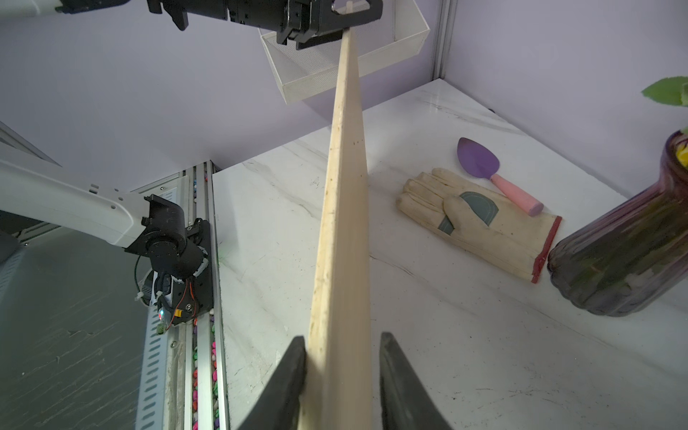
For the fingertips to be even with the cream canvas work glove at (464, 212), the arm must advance 31.9 centimeters.
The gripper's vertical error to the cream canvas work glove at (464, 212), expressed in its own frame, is 10.6 centimeters down.
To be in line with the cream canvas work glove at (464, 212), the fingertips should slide 21.8 centimeters to the right.
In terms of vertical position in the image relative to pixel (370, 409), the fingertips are further up.
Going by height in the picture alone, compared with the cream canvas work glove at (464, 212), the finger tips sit lower.
